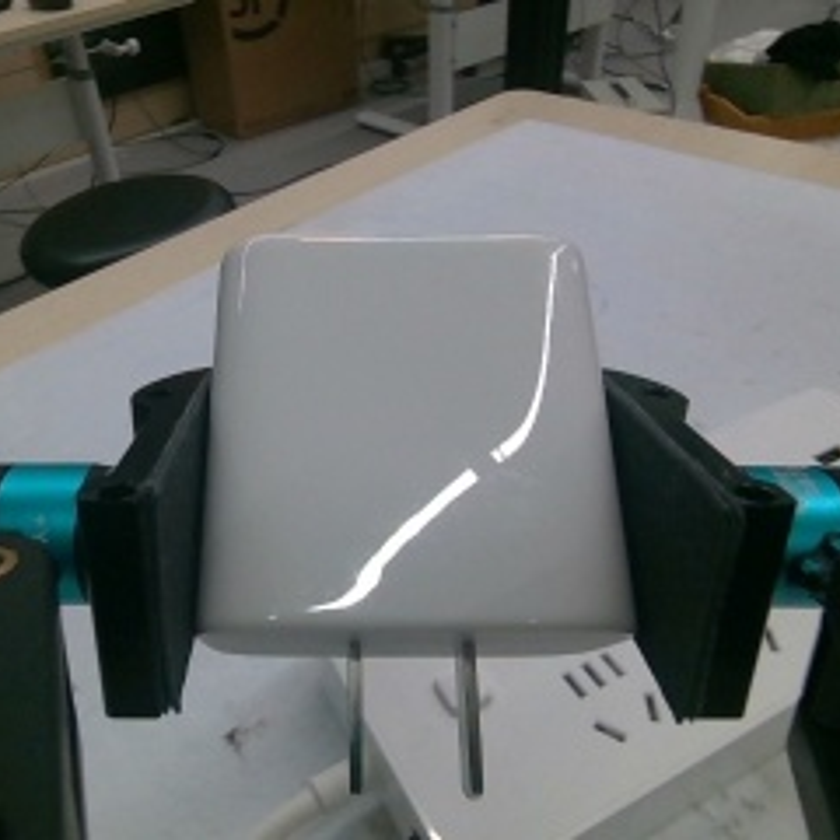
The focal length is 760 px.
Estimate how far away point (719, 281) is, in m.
0.403
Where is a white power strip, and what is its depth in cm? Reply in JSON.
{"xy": [603, 768], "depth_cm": 18.4}
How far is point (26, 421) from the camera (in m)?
0.356
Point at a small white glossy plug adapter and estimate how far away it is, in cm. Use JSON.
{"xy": [411, 516], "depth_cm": 8.9}
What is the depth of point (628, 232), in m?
0.451
